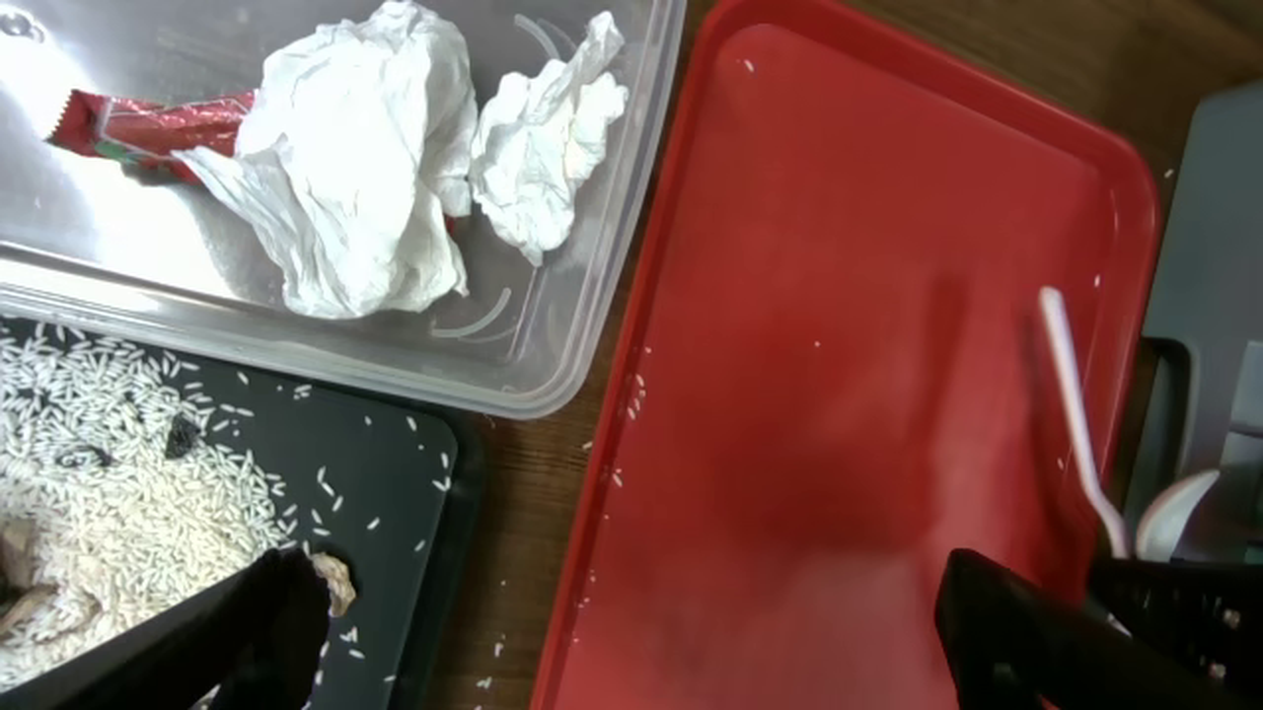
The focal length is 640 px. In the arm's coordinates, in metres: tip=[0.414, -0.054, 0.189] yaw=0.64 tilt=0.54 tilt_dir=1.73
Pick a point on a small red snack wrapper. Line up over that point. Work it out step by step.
Small red snack wrapper: pixel (129, 131)
Where the gripper would land: (511, 438)
Gap right in the picture ≈ -0.138 m
Gap up in the picture ≈ 0.114 m
Picture right, in the arm's axes = (cos(yaw), sin(yaw)) = (cos(0.64), sin(0.64)) = (0.802, 0.597)
Picture up, in the arm's axes = (-sin(yaw), cos(yaw)) = (-0.597, 0.802)
Move = gap right · picture right + gap up · picture up = -0.138 · (0.802, 0.597) + 0.114 · (-0.597, 0.802) = (-0.179, 0.009) m
Goal = tip + move = (0.414, -0.054) + (-0.179, 0.009) = (0.235, -0.045) m
Distance to move = √((-0.179)² + 0.009²) = 0.179 m
Already lined up (within 0.02 m)? 0.179 ≥ 0.02, so no
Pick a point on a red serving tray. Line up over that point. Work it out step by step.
Red serving tray: pixel (831, 436)
Where the gripper would land: (511, 438)
Gap right in the picture ≈ 0.163 m
Gap up in the picture ≈ -0.002 m
Picture right, in the arm's axes = (cos(yaw), sin(yaw)) = (cos(0.64), sin(0.64)) = (0.802, 0.597)
Picture up, in the arm's axes = (-sin(yaw), cos(yaw)) = (-0.597, 0.802)
Move = gap right · picture right + gap up · picture up = 0.163 · (0.802, 0.597) + (-0.002) · (-0.597, 0.802) = (0.132, 0.096) m
Goal = tip + move = (0.414, -0.054) + (0.132, 0.096) = (0.546, 0.042) m
Distance to move = √(0.132² + 0.096²) = 0.163 m
Already lined up (within 0.02 m)? 0.163 ≥ 0.02, so no
